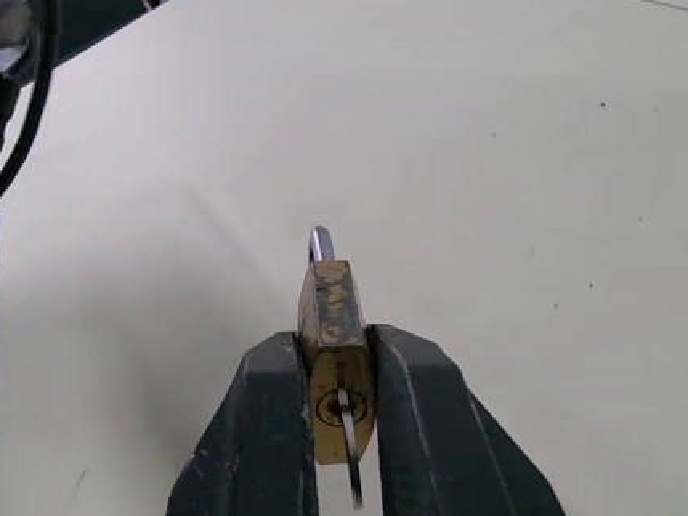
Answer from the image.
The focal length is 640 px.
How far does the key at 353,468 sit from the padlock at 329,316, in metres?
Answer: 0.024 meters
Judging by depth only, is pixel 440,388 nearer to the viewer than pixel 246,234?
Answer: Yes
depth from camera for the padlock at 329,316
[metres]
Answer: 0.096 meters
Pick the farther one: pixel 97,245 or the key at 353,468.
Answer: Pixel 97,245
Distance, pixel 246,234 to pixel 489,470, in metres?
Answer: 0.258 meters
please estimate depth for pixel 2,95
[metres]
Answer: 0.160 meters
